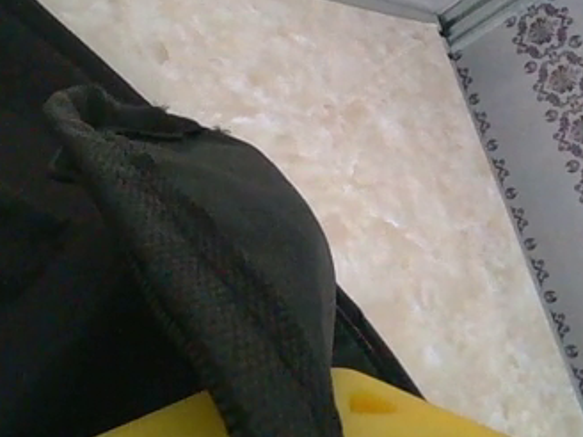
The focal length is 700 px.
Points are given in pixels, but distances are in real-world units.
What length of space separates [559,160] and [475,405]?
0.32 metres

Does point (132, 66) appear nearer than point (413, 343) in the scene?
Yes

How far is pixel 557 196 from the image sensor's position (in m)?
0.75

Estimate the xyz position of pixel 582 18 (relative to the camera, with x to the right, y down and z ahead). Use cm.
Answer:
(30.7, -21.0, 71.3)

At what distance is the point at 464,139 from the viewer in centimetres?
69.5

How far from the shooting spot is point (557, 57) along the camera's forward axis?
28.99 inches

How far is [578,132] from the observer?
0.73m

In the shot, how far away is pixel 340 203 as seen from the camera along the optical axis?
1.754 feet

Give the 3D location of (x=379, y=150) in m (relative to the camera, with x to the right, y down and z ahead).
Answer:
(0.075, -0.059, 0.594)

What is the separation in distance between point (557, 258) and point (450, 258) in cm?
21.2

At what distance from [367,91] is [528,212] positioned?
0.905 feet

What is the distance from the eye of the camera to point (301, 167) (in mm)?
522

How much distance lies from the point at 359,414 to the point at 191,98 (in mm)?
413

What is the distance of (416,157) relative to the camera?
627mm

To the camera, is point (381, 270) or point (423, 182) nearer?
point (381, 270)

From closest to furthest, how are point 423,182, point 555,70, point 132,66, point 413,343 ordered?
1. point 132,66
2. point 413,343
3. point 423,182
4. point 555,70

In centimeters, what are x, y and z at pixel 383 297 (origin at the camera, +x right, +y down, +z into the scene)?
(6.8, 5.8, 53.0)

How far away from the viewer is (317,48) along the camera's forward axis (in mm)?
587

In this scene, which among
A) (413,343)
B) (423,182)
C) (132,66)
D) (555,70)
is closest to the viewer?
(132,66)

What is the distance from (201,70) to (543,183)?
439 millimetres

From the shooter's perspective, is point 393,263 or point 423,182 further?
point 423,182

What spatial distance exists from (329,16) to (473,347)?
0.31 metres

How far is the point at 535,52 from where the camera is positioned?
29.65 inches
